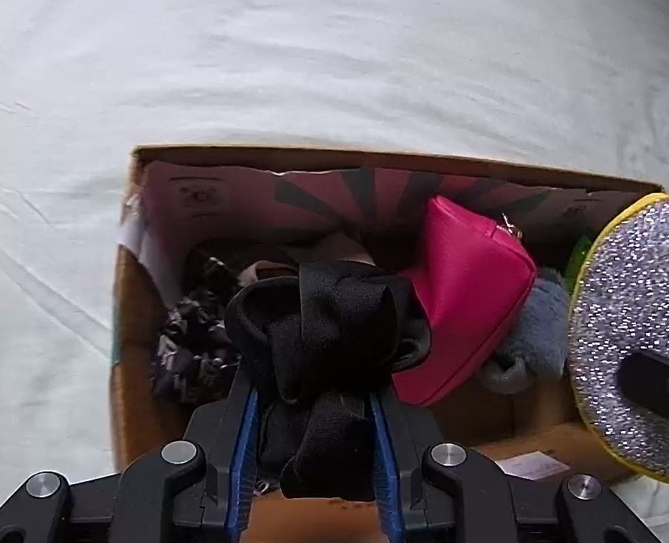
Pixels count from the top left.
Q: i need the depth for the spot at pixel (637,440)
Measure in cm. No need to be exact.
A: 13 cm
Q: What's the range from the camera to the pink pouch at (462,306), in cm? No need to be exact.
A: 20 cm
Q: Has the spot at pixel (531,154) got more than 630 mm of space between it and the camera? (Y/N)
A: N
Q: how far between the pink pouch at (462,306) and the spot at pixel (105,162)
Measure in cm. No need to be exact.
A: 24 cm
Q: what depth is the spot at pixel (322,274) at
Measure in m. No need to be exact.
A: 0.10 m
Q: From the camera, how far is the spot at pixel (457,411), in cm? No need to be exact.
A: 27 cm
